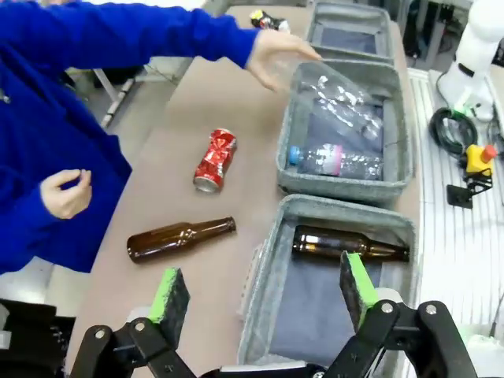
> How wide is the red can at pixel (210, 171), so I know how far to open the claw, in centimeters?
5.1 centimeters.
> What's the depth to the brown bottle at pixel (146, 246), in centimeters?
46.1 centimeters.
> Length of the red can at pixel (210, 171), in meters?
0.127 meters.
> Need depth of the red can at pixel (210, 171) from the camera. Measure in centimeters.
52.0 centimeters.
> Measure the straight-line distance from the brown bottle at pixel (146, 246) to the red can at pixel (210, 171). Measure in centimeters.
17.8 centimeters.
